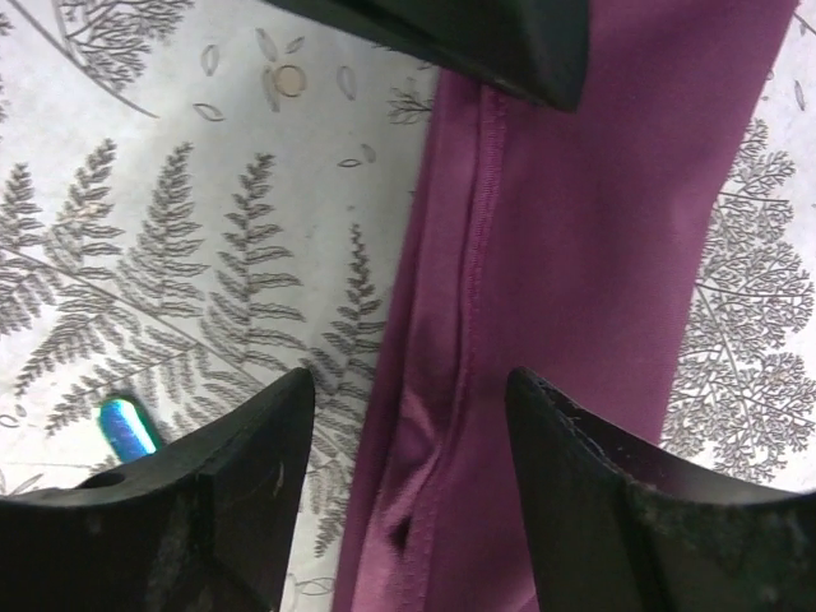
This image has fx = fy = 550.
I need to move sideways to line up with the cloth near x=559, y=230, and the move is 0.041 m to the right.
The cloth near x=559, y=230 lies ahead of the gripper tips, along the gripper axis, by 0.032 m.
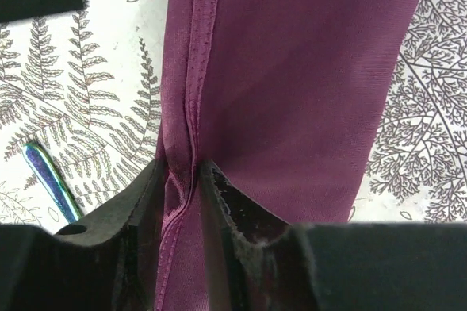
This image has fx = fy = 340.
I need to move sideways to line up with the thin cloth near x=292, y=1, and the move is 0.041 m to the right.
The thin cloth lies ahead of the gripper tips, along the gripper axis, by 0.033 m.
